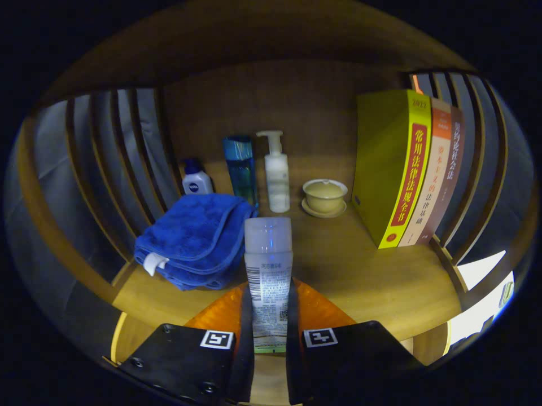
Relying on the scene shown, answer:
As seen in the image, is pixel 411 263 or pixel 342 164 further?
pixel 342 164

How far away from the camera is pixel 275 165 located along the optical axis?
1.221 ft

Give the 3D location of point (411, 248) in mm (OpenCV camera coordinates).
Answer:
(280, 102, 269)

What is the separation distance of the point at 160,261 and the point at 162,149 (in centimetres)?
31.0

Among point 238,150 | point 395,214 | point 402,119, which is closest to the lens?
point 402,119

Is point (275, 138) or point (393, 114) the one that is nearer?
point (393, 114)

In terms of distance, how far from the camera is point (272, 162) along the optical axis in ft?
1.21

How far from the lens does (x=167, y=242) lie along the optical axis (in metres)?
0.24

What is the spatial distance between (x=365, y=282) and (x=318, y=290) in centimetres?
7.9

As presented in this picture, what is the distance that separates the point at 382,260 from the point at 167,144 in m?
0.55

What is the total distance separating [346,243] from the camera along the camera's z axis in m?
0.32

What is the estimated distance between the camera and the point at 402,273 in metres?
0.23

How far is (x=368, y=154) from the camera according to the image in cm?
30.1

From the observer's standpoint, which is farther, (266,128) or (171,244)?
(266,128)

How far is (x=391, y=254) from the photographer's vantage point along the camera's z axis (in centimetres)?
27.0

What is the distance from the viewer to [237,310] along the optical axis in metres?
0.09

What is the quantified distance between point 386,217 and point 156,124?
52.9 centimetres

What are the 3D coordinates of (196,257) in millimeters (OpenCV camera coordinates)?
(-101, 84, 221)

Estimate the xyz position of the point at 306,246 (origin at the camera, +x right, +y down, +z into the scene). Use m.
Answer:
(0.068, 0.094, 0.331)

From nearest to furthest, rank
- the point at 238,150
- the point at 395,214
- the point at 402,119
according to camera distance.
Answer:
the point at 402,119 → the point at 395,214 → the point at 238,150

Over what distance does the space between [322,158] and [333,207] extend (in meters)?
0.13

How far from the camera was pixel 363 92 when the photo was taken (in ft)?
0.90

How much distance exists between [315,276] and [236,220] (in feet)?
0.54
